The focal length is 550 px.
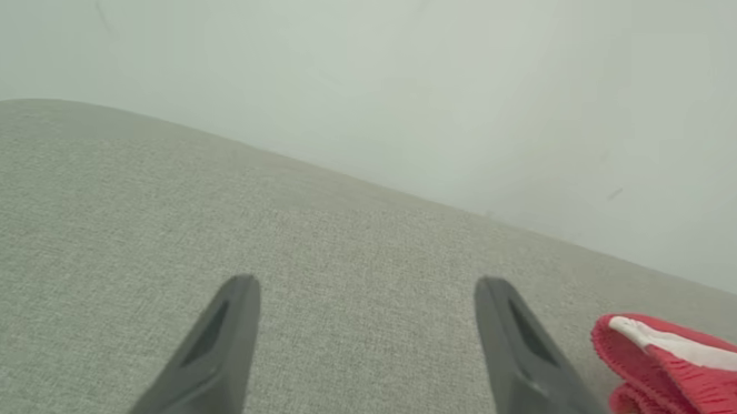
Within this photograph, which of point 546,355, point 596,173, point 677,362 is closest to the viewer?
point 546,355

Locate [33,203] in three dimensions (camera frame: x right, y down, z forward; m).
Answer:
(-0.184, -0.002, 0.290)

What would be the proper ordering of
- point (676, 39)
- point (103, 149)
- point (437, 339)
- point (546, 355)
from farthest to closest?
1. point (676, 39)
2. point (103, 149)
3. point (437, 339)
4. point (546, 355)

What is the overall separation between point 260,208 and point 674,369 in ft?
0.79

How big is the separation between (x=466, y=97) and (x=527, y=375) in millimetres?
537

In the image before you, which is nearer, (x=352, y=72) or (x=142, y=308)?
(x=142, y=308)

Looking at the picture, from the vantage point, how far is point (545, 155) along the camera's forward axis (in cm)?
60.9

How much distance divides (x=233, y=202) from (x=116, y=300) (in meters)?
0.12

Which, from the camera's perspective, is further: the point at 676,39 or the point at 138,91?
the point at 138,91

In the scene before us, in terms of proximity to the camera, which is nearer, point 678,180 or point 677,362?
point 677,362

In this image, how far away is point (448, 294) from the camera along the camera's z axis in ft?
1.00

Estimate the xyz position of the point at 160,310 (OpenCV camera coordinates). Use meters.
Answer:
(-0.094, 0.047, 0.237)

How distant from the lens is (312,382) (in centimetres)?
22.1

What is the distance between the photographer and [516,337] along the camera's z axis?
0.289 feet

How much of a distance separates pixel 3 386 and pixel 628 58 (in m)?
0.59

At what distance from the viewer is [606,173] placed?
61.2 cm

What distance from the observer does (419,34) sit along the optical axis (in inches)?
22.53

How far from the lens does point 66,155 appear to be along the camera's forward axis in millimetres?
348

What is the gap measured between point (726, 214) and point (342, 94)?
0.45 metres

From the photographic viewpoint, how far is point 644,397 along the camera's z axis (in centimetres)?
23.3

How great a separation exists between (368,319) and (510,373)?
0.613 ft

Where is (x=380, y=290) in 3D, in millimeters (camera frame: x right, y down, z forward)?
(7, 45, 290)

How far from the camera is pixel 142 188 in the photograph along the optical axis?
0.33 metres
